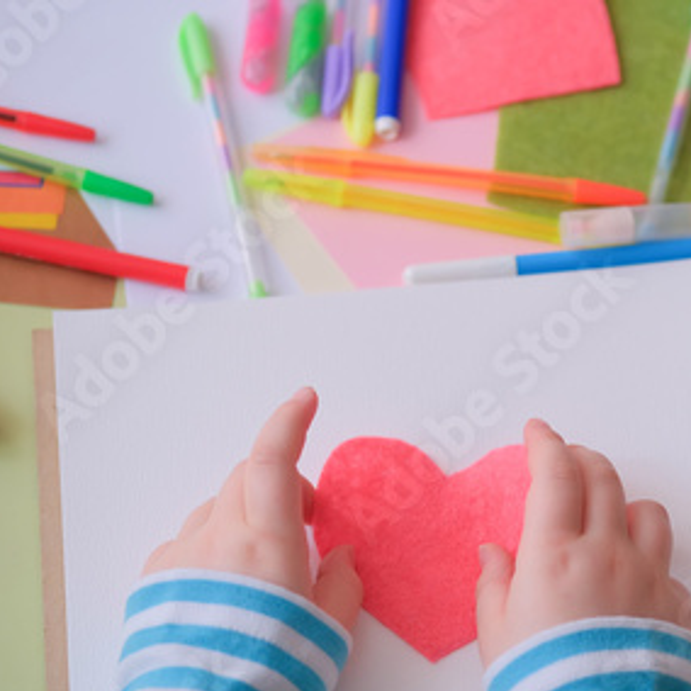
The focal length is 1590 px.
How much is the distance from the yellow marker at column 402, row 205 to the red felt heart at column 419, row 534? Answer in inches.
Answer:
Roughly 4.7 in.
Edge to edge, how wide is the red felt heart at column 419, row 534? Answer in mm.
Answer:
Roughly 71 mm.
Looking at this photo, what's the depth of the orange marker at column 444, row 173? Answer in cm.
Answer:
Roughly 54.8 cm.
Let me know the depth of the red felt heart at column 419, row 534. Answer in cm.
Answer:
Roughly 49.8 cm.
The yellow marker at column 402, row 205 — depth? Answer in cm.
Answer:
Roughly 54.5 cm.
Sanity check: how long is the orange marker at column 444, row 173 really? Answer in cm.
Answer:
Roughly 13.4 cm.
